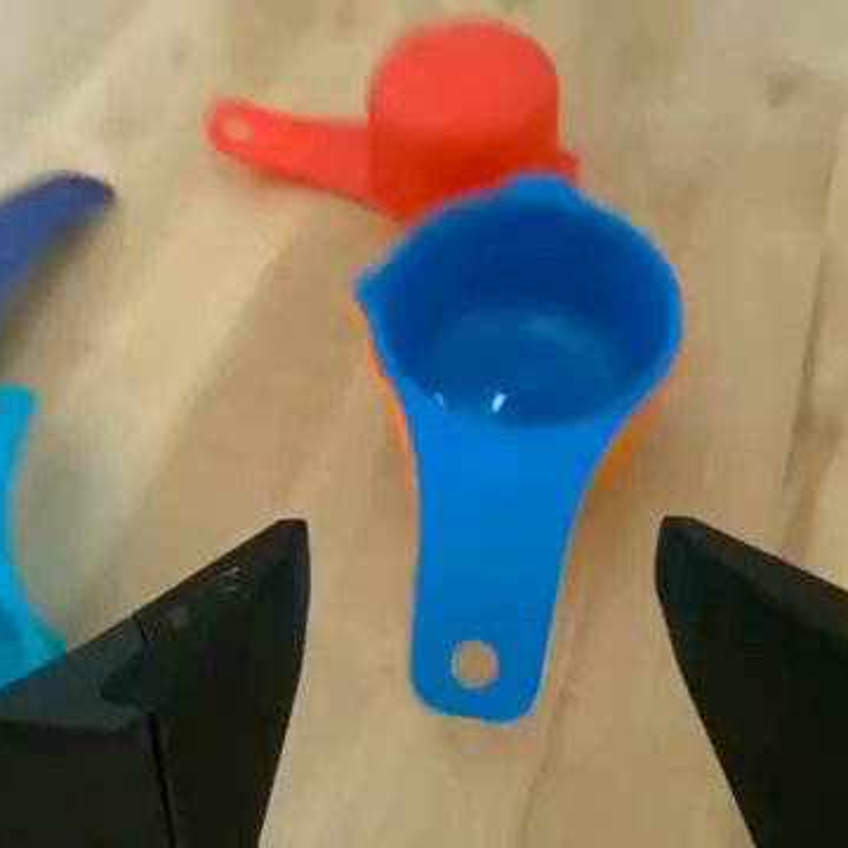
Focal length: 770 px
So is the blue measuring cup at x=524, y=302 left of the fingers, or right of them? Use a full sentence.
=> In the photo, the blue measuring cup at x=524, y=302 is found to the right of the gripper.
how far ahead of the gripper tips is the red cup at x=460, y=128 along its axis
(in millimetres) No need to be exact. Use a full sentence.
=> The axial distance from the jaws to the red cup at x=460, y=128 is 183 mm.
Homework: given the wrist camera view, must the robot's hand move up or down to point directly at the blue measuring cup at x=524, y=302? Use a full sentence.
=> In the camera picture, the vertical way to aim at the blue measuring cup at x=524, y=302 is up.
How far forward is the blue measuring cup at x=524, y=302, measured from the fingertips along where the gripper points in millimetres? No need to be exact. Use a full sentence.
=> For the fingertips to be even with the blue measuring cup at x=524, y=302, the arm must advance 147 mm.
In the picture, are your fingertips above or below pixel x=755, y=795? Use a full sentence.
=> The fingertips appear above pixel x=755, y=795 in the picture.
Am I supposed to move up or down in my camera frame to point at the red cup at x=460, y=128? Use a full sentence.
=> To be aimed dead at the red cup at x=460, y=128, I should move in my camera view up.
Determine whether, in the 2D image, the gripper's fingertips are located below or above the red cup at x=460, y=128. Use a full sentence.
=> In the 2D image, the gripper's fingertips are below the red cup at x=460, y=128.
